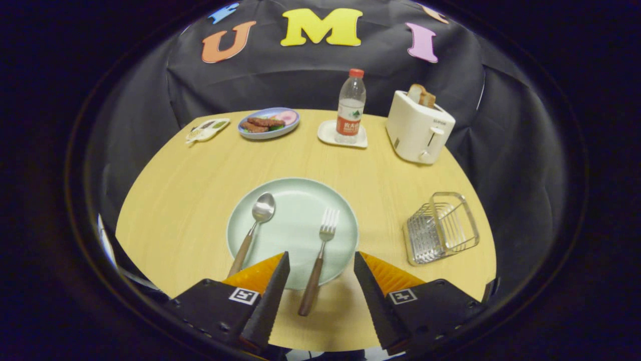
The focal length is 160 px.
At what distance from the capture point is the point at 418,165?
1.231 ft

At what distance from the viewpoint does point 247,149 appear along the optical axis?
39.7 centimetres

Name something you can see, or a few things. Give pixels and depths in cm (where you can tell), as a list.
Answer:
- flat packet (208, 129): 45.0 cm
- wire cutlery holder (440, 228)
- pale green plate (295, 200): 28.5 cm
- water bottle (350, 108)
- fork (320, 253): 21.3 cm
- spoon (253, 229): 21.6 cm

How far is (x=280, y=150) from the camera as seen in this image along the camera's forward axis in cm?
39.8

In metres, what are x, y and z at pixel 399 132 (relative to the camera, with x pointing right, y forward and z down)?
(0.191, 0.363, -0.153)

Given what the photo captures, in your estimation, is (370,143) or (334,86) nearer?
(370,143)

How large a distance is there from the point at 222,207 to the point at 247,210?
0.232 feet

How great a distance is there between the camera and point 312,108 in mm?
649

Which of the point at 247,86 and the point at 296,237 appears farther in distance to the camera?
the point at 247,86

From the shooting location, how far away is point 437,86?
465mm

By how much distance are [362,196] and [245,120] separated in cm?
46.6

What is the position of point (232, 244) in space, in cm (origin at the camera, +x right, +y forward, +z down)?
(-13.9, 19.7, 10.5)

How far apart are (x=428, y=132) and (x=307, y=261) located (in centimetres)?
37.9

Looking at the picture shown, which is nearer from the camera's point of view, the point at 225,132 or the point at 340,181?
the point at 340,181

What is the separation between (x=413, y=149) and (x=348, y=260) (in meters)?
0.324

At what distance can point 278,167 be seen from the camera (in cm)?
35.4

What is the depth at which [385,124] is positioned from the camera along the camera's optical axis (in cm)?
52.4

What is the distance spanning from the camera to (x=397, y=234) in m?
0.249
